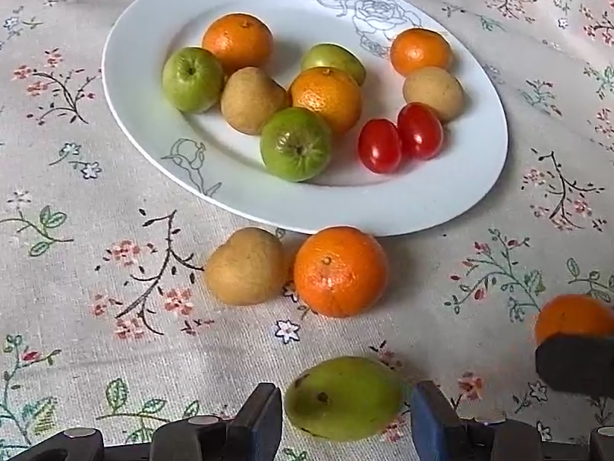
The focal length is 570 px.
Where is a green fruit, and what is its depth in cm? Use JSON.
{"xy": [345, 398], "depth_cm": 16.6}
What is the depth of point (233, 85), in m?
0.223
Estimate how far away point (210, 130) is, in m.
0.236
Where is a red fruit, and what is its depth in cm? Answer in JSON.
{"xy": [421, 134], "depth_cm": 25.1}
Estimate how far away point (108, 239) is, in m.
0.199
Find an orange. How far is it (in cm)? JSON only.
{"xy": [341, 271], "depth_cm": 19.0}
